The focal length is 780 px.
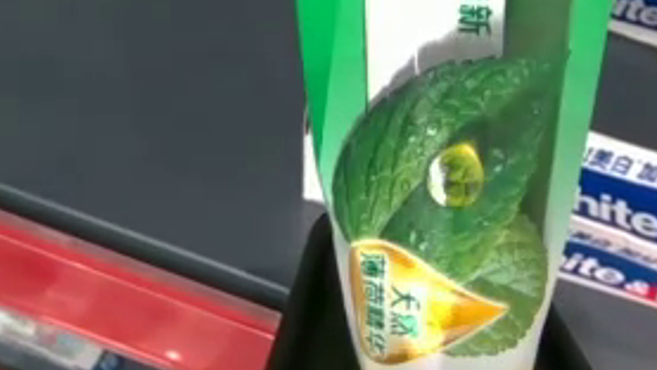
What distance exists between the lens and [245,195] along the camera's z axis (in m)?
0.280

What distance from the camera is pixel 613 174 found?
9.00 inches

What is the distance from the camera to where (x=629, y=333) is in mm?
252

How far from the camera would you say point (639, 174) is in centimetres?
22.8

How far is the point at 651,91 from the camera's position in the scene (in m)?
0.296

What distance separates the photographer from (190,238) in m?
0.272

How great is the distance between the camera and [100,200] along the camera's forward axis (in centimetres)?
27.9
